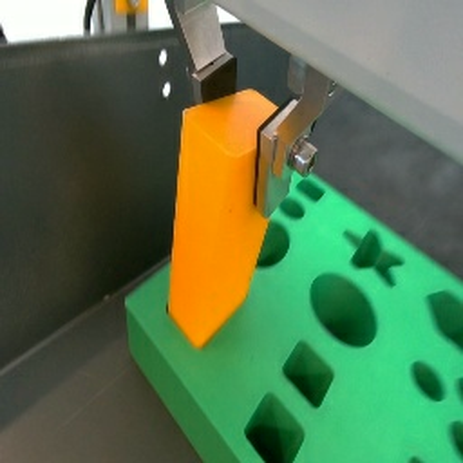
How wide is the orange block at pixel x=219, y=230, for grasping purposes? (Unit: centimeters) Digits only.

4.9

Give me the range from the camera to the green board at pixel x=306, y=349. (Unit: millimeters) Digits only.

192

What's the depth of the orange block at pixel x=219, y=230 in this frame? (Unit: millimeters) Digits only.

128

